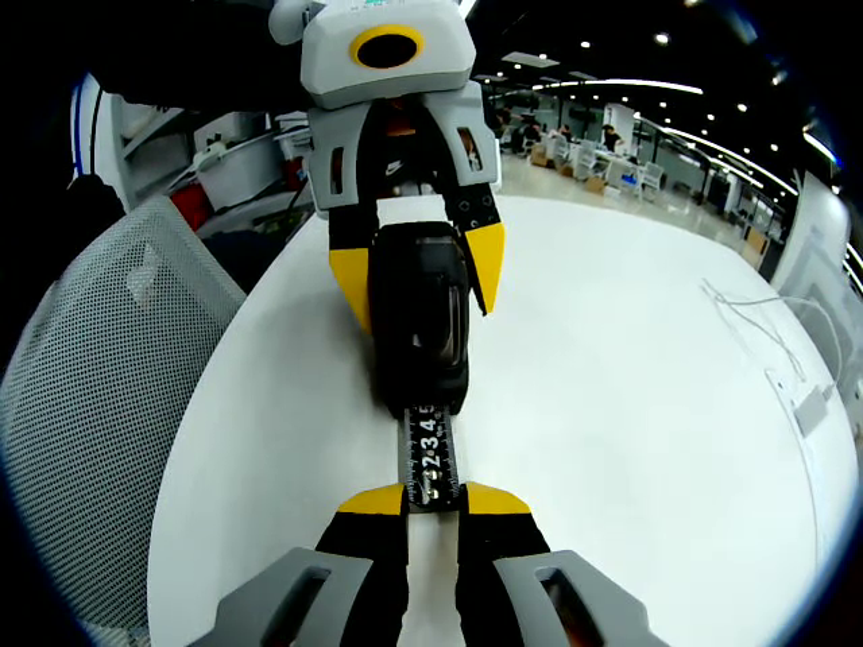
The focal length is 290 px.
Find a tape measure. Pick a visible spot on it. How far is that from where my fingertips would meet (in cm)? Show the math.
Where the fingertips would meet: pixel (442, 474), depth ≈ 12.5 cm
Tape measure: pixel (429, 475), depth ≈ 11.7 cm
Ahead = object depth - fingertip depth = 11.7 - 12.5 = -0.8 cm
Right of the fingertips ≈ -0.6 cm
Down from the fingertips ≈ -0.4 cm
Straight-line distance = sqrt(ahead^2 + right^2 + down^2) = sqrt((-0.8)^2 + (-0.6)^2 + (-0.4)^2) = 1.1 cm
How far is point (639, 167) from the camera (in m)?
2.74
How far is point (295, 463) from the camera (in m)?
0.14
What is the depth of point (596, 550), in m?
0.09
